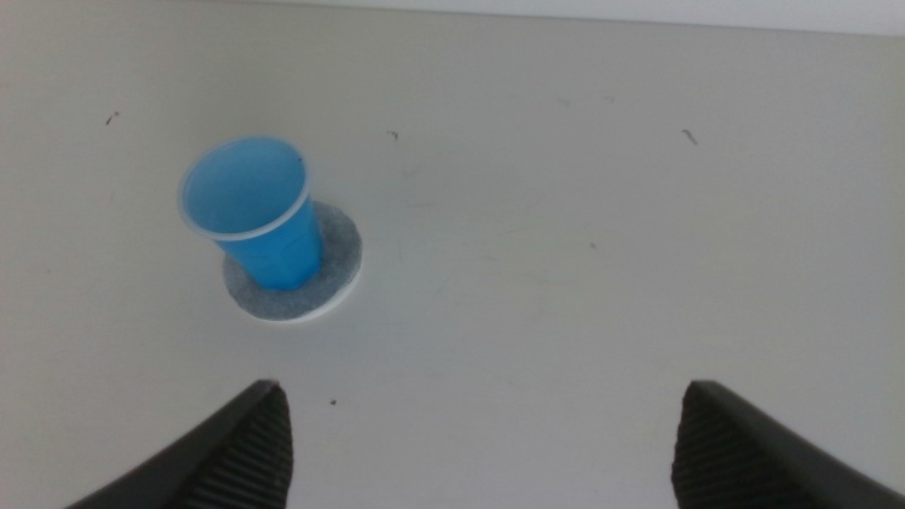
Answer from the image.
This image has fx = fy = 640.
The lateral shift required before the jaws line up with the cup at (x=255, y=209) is 0.12 metres to the left.
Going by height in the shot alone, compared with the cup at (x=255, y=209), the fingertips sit lower.
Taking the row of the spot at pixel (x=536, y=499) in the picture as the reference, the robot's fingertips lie above it.
